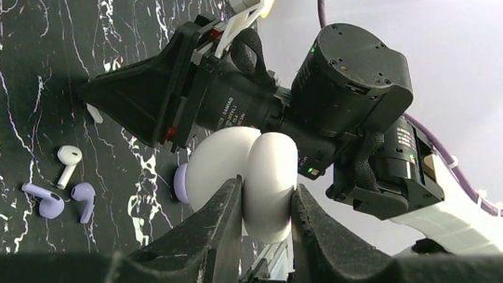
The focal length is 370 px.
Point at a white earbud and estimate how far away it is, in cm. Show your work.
Location: (69, 154)
Edges: (68, 180), (70, 145)
Size in pixels = √((70 − 68)² + (180 − 145)²) = 35 px
True size ≈ 2.7 cm
Distance = focal length × true size / size in pixels = 370 × 2.7 / 35 = 28.5 cm
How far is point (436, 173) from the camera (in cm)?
30.8
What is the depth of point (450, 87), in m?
0.789
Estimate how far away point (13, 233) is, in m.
0.237
